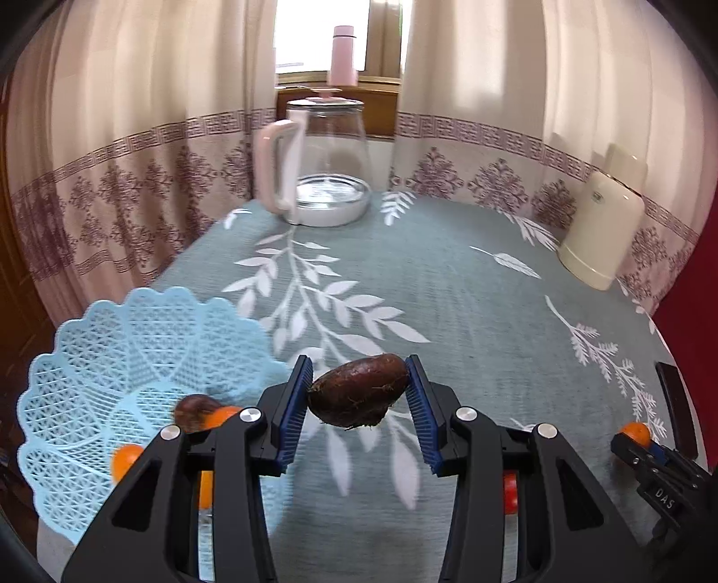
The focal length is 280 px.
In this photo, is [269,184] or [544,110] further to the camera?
[544,110]

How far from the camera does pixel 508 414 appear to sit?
18.6cm

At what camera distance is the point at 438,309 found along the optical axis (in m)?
0.28

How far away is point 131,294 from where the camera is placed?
176 millimetres

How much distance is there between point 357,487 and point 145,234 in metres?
0.80

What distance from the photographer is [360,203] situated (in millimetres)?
419

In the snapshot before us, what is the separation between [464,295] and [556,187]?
0.50 metres

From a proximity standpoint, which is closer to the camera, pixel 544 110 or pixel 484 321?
pixel 484 321

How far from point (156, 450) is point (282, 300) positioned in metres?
0.22

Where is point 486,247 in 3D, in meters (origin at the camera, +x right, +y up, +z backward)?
(0.197, 0.070, -0.383)

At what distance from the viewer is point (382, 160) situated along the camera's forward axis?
1.847 ft

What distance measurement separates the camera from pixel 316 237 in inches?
14.78

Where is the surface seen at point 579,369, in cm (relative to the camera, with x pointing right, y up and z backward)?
(23.8, -8.1, -21.5)

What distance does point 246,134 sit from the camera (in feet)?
1.64

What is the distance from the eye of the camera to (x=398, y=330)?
25.3cm

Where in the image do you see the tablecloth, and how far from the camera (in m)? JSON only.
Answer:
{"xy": [449, 305], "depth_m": 0.282}

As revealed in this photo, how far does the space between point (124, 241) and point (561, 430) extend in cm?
115.6

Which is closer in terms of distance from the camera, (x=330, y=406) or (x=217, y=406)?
(x=330, y=406)
